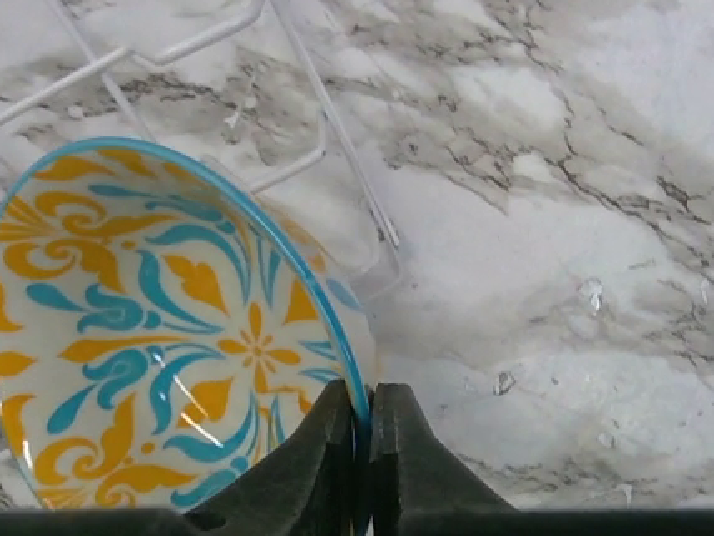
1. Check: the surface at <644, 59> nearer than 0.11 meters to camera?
Nope.
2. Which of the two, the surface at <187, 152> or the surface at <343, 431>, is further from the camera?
The surface at <187, 152>.
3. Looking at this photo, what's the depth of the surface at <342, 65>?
Approx. 0.249 meters.
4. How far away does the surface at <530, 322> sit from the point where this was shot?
Approx. 0.232 meters.
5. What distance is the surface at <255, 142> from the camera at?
Approx. 0.249 meters.
